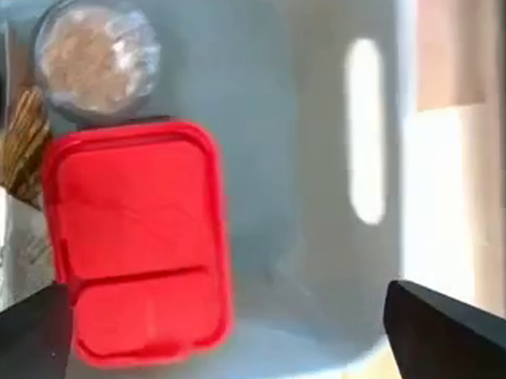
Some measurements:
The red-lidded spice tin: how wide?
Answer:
46 mm
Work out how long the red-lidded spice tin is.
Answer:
66 mm
